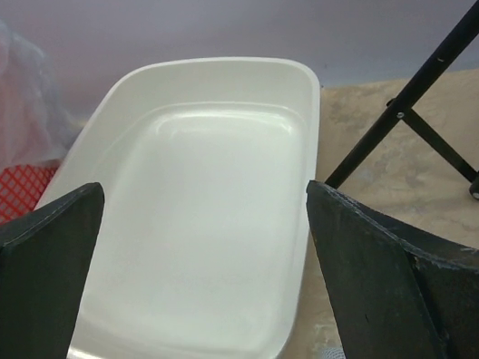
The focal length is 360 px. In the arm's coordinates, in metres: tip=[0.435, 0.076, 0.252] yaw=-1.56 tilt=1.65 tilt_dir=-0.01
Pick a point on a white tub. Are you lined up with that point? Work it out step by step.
White tub: at (200, 148)
Going straight down, the gripper lands at: (273, 343)
Offset right in the image ~ -0.065 m
Offset up in the image ~ 0.243 m
Image right, in the arm's axes = (cos(yaw), sin(yaw)) = (cos(-1.56), sin(-1.56)) = (0.011, -1.000)
Image up, in the arm's axes = (-sin(yaw), cos(yaw)) = (1.000, 0.011)
Move = offset right * image right + offset up * image up = -0.065 * (0.011, -1.000) + 0.243 * (1.000, 0.011) = (0.242, 0.068) m
Target = tip + move = (0.435, 0.076) + (0.242, 0.068) = (0.677, 0.144) m
Length of the move = sqrt(0.242**2 + 0.068**2) = 0.251 m
Lined up (within 0.02 m)? 0.251 >= 0.02, so no
